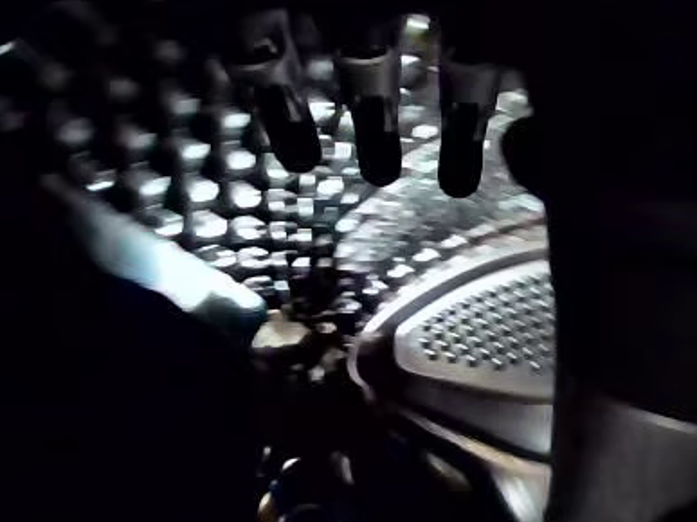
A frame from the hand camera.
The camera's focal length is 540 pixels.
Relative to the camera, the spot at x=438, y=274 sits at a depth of 48.0 cm.
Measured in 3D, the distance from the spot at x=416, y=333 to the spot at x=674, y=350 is 42.8 cm.
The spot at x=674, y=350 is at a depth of 7.0 cm.
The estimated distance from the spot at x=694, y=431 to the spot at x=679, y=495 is 1.9 cm.
